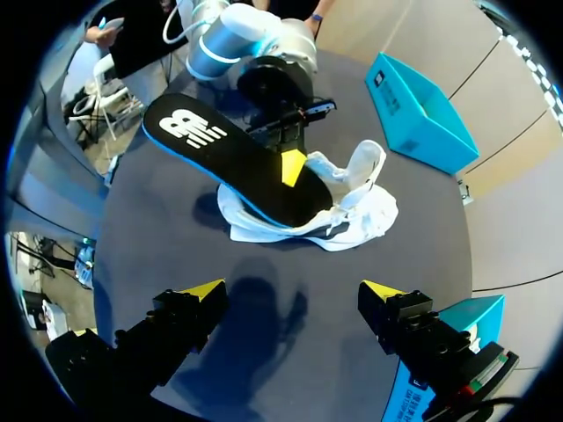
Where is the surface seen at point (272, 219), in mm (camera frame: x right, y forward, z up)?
(-21, 179, -3)

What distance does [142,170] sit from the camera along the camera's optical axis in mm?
276

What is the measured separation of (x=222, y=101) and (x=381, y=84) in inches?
18.05

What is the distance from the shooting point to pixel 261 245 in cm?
28.1

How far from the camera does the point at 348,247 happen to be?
0.972 ft

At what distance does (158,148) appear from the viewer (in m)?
0.296

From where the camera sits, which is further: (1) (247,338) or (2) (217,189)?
(2) (217,189)

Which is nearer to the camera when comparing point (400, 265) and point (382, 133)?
point (400, 265)

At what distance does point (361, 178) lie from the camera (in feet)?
0.683

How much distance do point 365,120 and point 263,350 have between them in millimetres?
559

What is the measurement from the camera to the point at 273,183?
0.185 meters

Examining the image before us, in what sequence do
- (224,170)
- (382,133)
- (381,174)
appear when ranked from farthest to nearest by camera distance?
(382,133) > (381,174) > (224,170)

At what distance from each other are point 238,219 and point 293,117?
14.2 centimetres

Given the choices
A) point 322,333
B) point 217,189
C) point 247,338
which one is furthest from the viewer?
point 217,189

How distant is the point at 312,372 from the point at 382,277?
0.211 m

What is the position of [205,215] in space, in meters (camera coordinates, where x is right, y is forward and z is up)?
(-0.144, 0.278, 0.000)

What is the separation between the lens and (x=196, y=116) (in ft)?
0.398

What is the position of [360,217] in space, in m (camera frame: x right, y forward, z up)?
(0.093, 0.250, -0.002)

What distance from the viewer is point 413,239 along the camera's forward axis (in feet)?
1.107

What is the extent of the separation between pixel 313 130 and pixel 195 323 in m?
0.397

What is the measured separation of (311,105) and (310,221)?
14.4 centimetres

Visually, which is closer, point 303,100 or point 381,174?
point 303,100

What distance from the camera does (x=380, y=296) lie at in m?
0.078
